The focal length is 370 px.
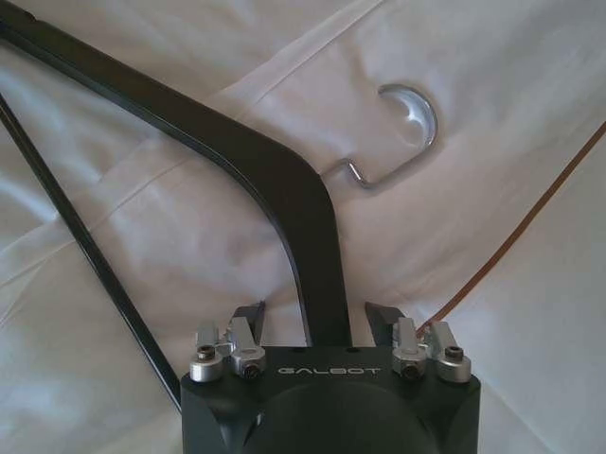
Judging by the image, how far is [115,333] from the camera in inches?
7.59

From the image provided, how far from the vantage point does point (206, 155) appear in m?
0.223

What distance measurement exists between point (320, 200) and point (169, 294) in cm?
10.1

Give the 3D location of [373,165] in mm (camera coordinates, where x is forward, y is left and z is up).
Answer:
(238, -48, 41)

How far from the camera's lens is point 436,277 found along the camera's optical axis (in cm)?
22.5

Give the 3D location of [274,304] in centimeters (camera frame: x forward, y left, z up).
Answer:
(21.9, 1.4, -4.4)

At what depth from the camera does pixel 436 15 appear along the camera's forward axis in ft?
0.905

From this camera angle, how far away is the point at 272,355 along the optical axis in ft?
0.444

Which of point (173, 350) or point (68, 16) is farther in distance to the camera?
point (68, 16)

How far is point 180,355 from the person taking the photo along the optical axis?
0.656ft

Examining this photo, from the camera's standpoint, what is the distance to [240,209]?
222mm

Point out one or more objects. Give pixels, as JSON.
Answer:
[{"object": "clothes hanger", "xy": [238, 152]}]

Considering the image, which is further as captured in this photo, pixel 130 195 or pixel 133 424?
pixel 130 195

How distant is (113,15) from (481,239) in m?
0.284

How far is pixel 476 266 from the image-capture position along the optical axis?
229 millimetres

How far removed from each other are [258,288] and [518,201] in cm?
17.8

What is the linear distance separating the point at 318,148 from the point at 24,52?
7.72 inches

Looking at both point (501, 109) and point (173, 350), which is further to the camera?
point (501, 109)
